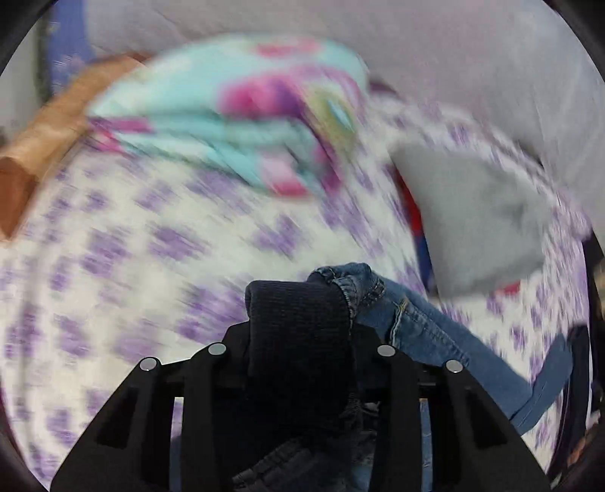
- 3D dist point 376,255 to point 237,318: 14.7 centimetres
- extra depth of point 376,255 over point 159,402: 17.6 centimetres
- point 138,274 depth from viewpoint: 17.0 centimetres
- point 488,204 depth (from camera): 19.8 centimetres
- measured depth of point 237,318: 17.0 centimetres
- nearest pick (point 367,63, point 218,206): Point 218,206
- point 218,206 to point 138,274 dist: 10.4 centimetres
